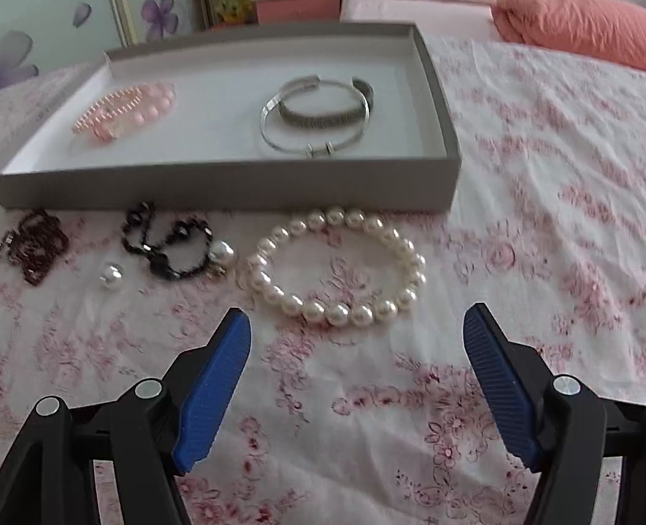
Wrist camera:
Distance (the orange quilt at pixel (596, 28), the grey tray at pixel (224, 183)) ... 116 cm
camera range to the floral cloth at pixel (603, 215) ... 17 cm
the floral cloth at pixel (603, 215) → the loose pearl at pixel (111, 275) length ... 26 cm
